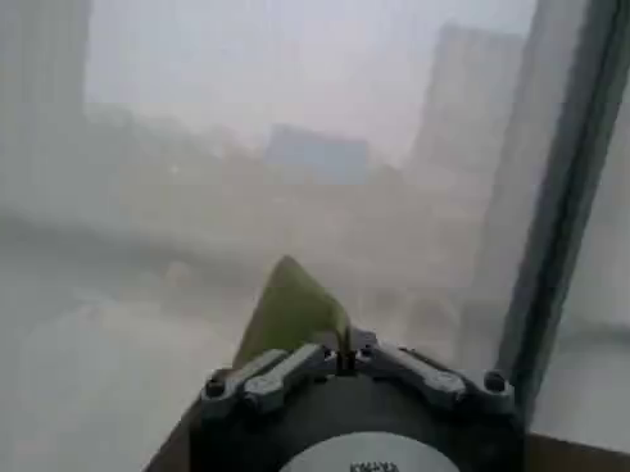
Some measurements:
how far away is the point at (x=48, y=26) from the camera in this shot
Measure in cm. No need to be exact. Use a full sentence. The camera is separated from the point at (x=48, y=26) by 71 cm.
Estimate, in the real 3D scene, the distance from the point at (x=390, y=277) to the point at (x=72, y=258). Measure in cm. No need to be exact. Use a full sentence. The point at (x=390, y=277) and the point at (x=72, y=258) are 60 cm apart.
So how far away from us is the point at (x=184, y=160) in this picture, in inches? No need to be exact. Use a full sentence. Measured from the camera, the point at (x=184, y=160) is 30 in away.
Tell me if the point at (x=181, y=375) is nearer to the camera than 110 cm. yes
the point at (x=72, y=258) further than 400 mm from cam yes
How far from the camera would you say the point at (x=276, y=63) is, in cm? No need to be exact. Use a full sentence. The point at (x=276, y=63) sits 73 cm from the camera.
